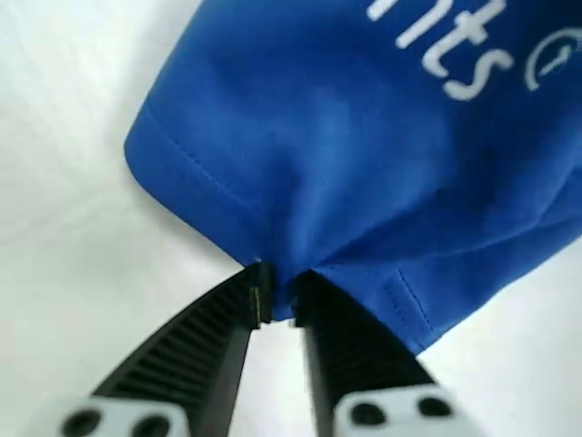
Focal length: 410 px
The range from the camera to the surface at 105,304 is 16.3 centimetres.
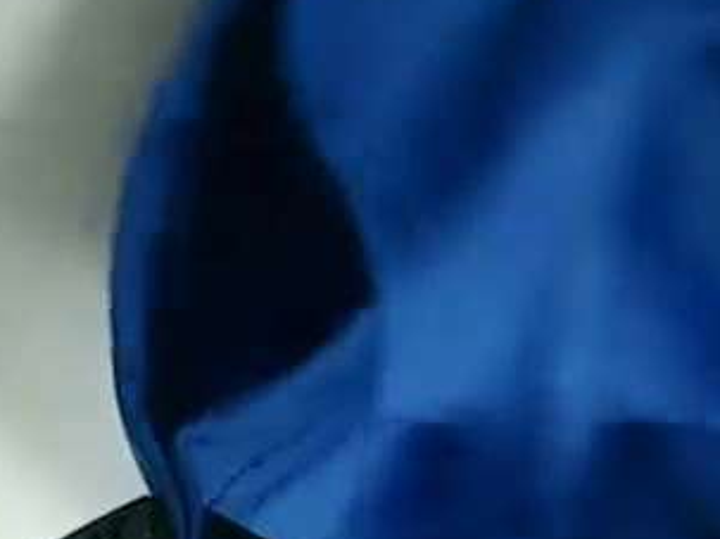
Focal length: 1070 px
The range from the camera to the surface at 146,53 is 15.1 centimetres.
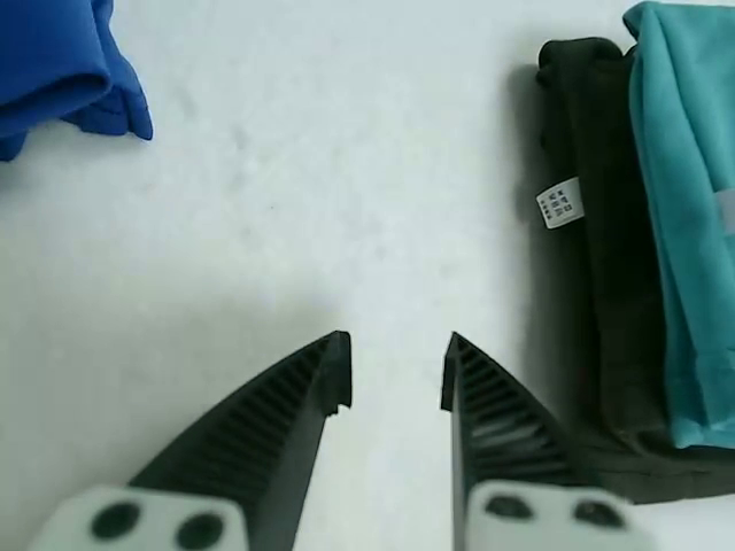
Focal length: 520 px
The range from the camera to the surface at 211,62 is 18.2 centimetres.
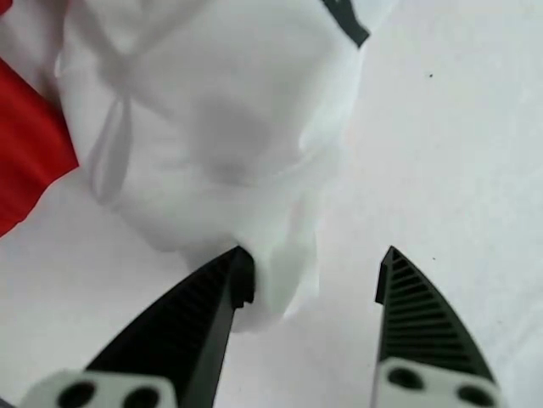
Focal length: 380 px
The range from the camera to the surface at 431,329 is 9.5 centimetres.
